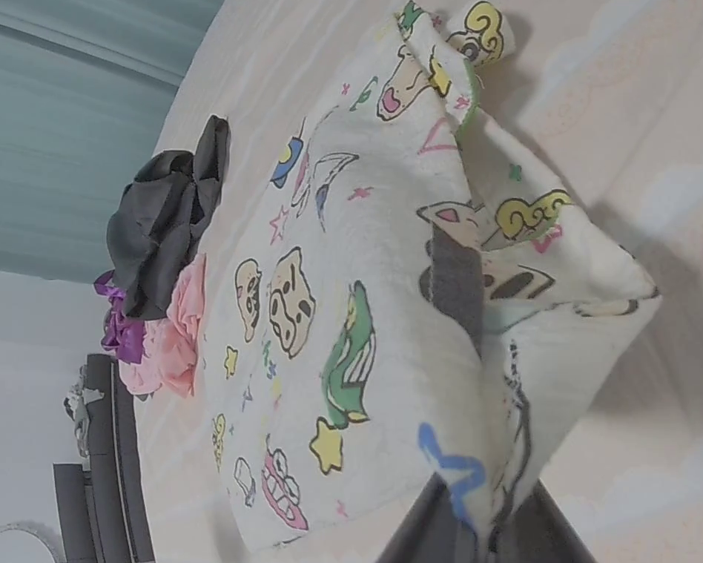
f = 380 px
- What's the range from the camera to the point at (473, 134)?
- Maybe 151 millimeters.
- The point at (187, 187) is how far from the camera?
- Approximately 555 millimeters.
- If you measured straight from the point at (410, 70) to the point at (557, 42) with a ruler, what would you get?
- Close to 66 millimeters.
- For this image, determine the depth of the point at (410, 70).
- 154 millimeters from the camera.
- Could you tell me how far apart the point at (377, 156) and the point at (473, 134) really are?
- I'd say 45 millimeters.
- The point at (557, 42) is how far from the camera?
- It's roughly 130 millimeters from the lens.
